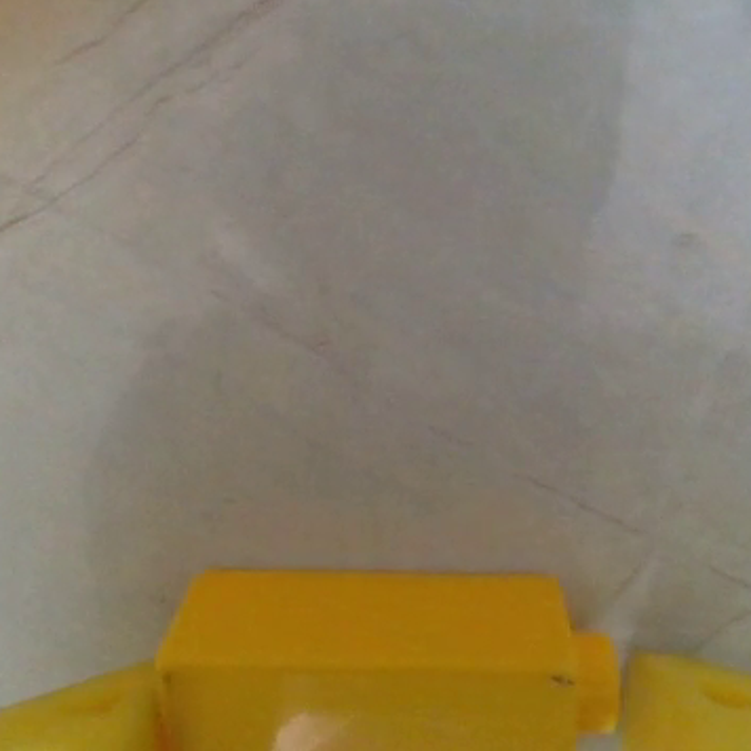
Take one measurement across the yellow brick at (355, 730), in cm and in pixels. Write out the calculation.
Physical size ≈ 3.8 cm
Edge pixels: (169, 730), (576, 730)
Apparent size = 576 − 169 = 407 px
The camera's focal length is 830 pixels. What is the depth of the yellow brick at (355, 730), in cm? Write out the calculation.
Depth = focal length × physical size / apparent size = 830 × 3.8 / 407 = 7.7 cm
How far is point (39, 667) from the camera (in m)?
0.094
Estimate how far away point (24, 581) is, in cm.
9.0
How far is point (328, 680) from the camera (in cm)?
7.5
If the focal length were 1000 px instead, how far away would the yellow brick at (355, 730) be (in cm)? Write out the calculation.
Depth = focal length × physical size / apparent size = 1000 × 3.8 / 407 = 9.3 cm
